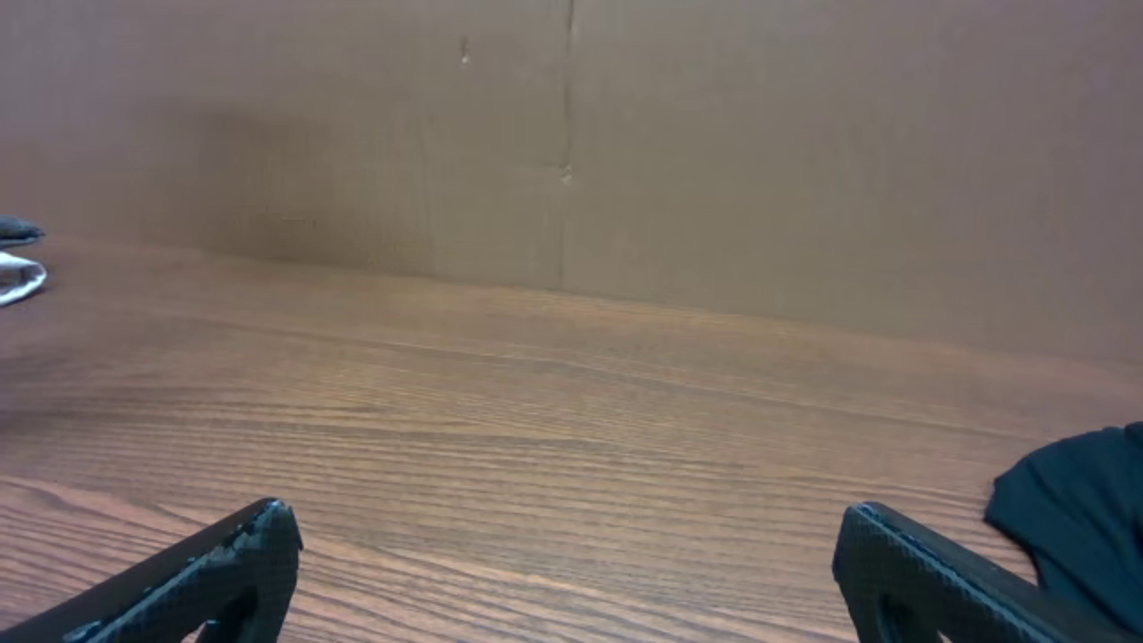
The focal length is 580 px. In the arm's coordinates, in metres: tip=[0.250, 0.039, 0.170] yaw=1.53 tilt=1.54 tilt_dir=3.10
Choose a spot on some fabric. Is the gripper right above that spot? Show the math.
Fabric: pixel (1065, 508)
Spot straight below the gripper: below the image
Offset right in the image ≈ 0.324 m
Offset up in the image ≈ 0.203 m
Image right, in the arm's axes = (cos(yaw), sin(yaw)) = (cos(1.53), sin(1.53)) = (0.041, 0.999)
Image up, in the arm's axes = (-sin(yaw), cos(yaw)) = (-0.999, 0.041)
Move = offset right · image right + offset up · image up = 0.324 · (0.041, 0.999) + 0.203 · (-0.999, 0.041) = (-0.190, 0.332) m
New position = tip + move = (0.250, 0.039) + (-0.190, 0.332) = (0.060, 0.371) m
Length of the move = √((-0.190)² + 0.332²) = 0.383 m
Lined up (within 0.02 m)? 0.383 ≥ 0.02, so no
